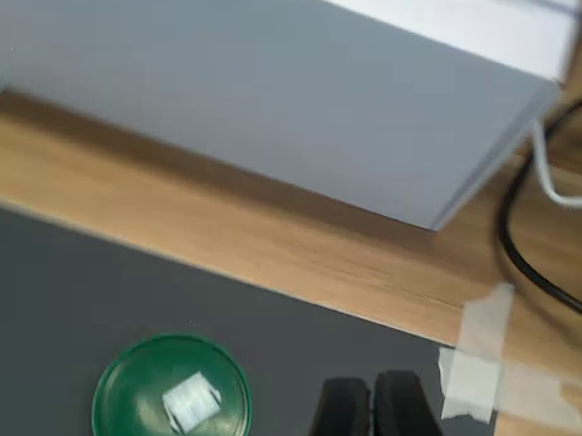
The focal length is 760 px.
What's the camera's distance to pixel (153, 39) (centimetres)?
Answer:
40.7
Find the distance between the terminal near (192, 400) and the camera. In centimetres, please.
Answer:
45.0
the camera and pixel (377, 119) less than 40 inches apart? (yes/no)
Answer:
yes
